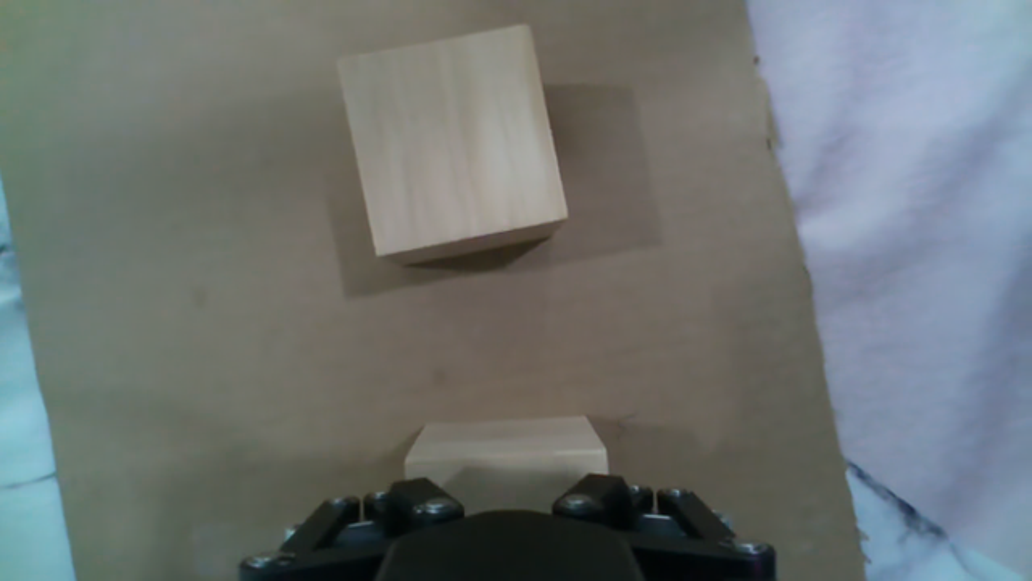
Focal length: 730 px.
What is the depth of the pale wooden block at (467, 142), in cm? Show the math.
Real size: about 5.8 cm
Edge pixels: (358, 164), (548, 126)
Apparent size = sqrt((548 - 358)^2 + (164 - 126)^2) = 194 px
Distance = focal length * real size / apparent size = 730 * 5.8 / 194 = 21.8 cm
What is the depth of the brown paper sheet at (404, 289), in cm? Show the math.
Real size: about 29.7 cm
Edge pixels: (25, 290), (808, 288)
Apparent size = sqrt((808 - 25)^2 + (290 - 288)^2) = 783 px
Distance = focal length * real size / apparent size = 730 * 29.7 / 783 = 27.7 cm
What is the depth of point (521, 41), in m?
0.219
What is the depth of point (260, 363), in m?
0.273
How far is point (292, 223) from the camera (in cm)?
27.5
